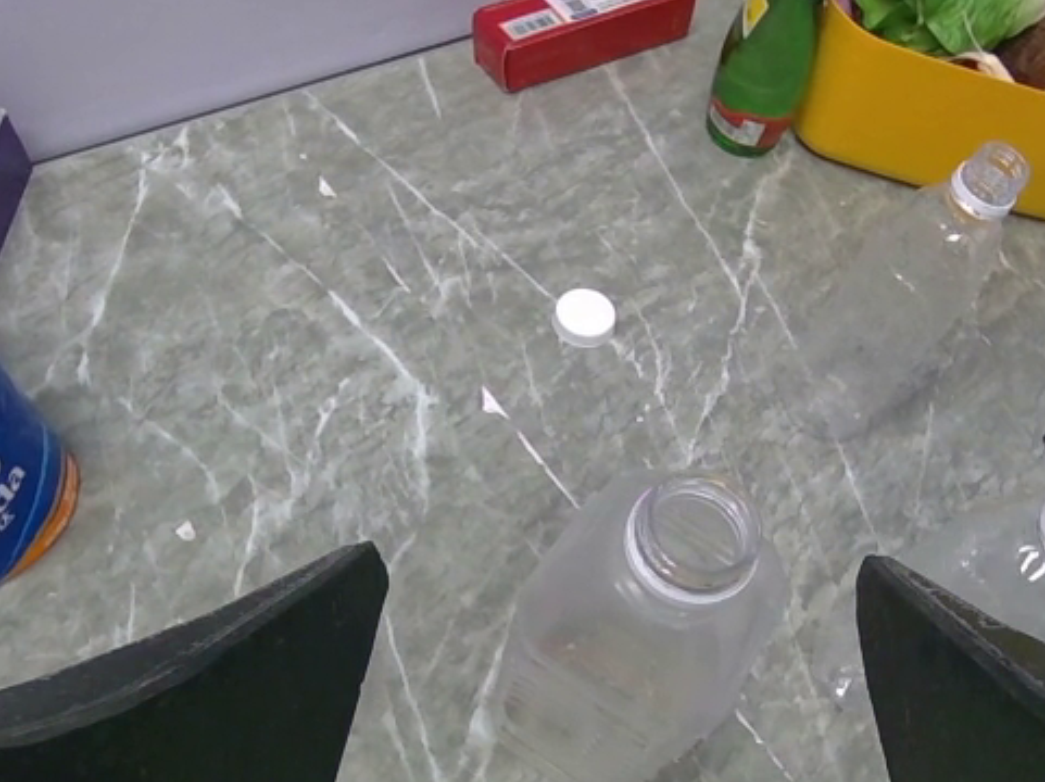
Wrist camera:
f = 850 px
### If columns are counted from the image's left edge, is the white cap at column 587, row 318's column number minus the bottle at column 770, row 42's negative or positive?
negative

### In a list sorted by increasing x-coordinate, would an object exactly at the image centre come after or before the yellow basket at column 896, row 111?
before

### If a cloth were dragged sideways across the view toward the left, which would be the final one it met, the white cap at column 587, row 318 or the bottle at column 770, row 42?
the white cap

